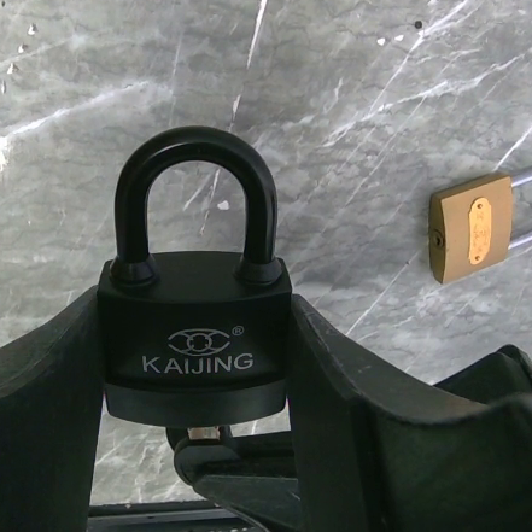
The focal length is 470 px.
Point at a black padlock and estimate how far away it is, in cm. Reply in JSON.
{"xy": [192, 320], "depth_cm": 12.4}
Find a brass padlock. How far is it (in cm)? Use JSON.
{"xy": [471, 212], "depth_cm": 29.8}
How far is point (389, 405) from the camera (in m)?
0.064
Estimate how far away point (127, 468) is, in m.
0.349
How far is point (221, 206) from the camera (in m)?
0.271
